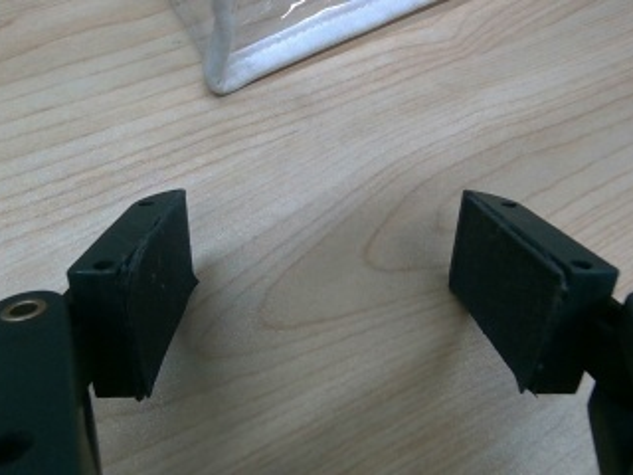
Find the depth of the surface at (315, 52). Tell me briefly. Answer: Roughly 5.4 inches from the viewpoint.
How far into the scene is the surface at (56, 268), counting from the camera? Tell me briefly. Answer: Depth: 4.0 inches.
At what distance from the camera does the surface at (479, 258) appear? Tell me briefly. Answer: Somewhere near 3.4 inches.
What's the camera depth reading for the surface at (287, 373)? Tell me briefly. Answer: 3.7 inches or so.
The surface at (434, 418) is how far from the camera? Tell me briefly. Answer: 3.7 inches or so.
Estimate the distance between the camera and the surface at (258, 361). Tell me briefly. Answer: Somewhere near 3.8 inches.
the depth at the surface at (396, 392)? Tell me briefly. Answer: The camera is 3.7 inches from the surface at (396, 392).
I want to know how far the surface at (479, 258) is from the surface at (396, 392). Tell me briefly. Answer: About 1.4 inches.
